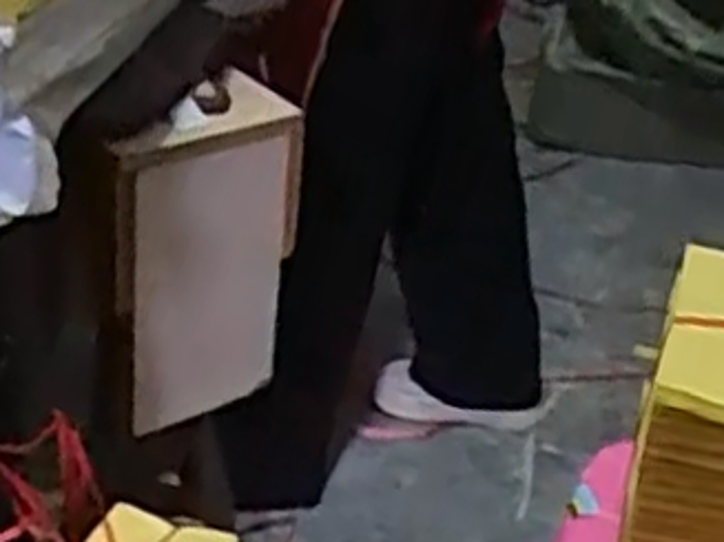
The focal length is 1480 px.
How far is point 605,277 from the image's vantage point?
2.271 meters

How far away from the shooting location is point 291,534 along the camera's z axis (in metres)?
1.752

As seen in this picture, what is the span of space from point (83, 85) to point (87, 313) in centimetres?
25.7

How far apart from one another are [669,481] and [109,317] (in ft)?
3.294

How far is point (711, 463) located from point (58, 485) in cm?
79.7

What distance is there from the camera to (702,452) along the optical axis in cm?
54.3

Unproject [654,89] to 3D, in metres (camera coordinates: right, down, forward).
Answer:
(0.540, -0.336, 2.709)

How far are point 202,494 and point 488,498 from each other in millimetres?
408

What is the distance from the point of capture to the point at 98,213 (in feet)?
4.610

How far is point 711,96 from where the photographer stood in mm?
2603

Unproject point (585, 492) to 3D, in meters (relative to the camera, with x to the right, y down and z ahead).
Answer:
(0.105, 0.104, 0.686)

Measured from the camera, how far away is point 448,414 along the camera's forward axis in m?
1.976

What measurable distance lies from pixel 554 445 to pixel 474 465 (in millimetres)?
111

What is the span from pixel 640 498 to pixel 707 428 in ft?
0.147

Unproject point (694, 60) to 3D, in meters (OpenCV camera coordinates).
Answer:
(0.587, -0.372, 2.586)

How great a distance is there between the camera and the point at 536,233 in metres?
2.348

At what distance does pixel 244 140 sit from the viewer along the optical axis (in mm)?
1318

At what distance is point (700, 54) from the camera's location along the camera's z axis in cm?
255.8
